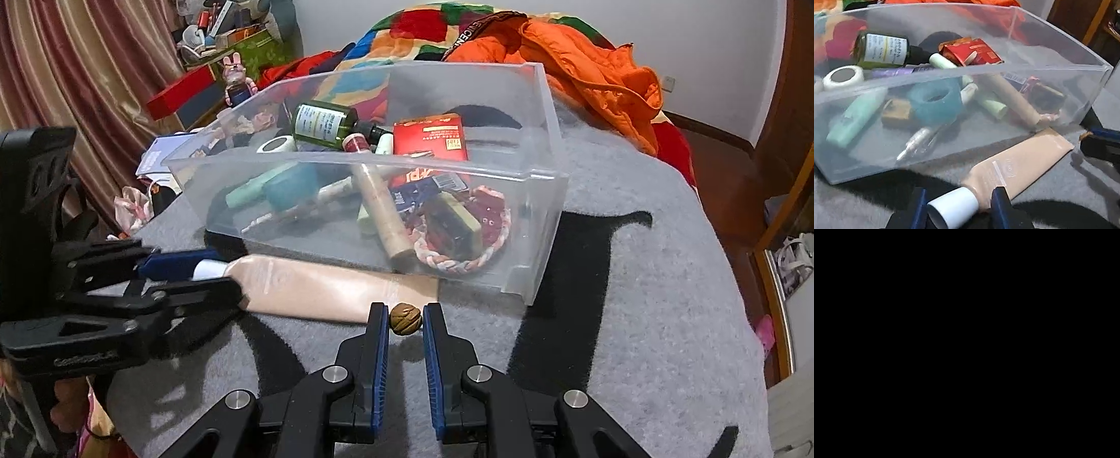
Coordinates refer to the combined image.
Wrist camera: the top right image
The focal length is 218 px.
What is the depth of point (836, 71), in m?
0.177
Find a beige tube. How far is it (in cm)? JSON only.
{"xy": [1017, 163], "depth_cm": 15.0}
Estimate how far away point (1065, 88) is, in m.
0.159
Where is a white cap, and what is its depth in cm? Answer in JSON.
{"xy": [955, 209], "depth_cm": 11.3}
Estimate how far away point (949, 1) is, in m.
0.438
